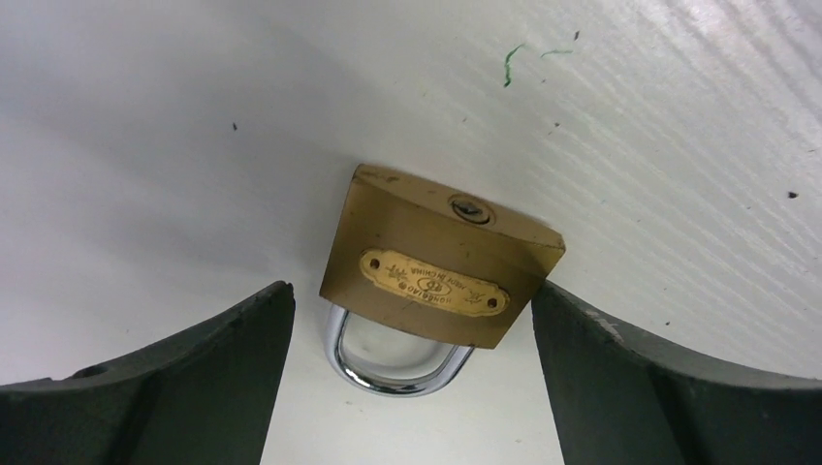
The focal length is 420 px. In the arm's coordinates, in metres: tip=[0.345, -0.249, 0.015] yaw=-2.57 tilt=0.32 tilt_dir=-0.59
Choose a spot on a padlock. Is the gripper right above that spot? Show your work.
Padlock: pixel (443, 261)
Where the gripper would land: (412, 286)
Offset right in the image: about 0.012 m
Offset up in the image: about 0.023 m
Image right, in the arm's axes = (cos(yaw), sin(yaw)) = (cos(-2.57), sin(-2.57)) = (-0.841, -0.541)
Image up, in the arm's axes = (-sin(yaw), cos(yaw)) = (0.541, -0.841)
Move = offset right * image right + offset up * image up = 0.012 * (-0.841, -0.541) + 0.023 * (0.541, -0.841) = (0.002, -0.026) m
Goal = tip + move = (0.345, -0.249) + (0.002, -0.026) = (0.347, -0.275) m
Distance to move = sqrt(0.002^2 + (-0.026)^2) = 0.026 m
Lined up (within 0.02 m)? 0.026 >= 0.02, so no
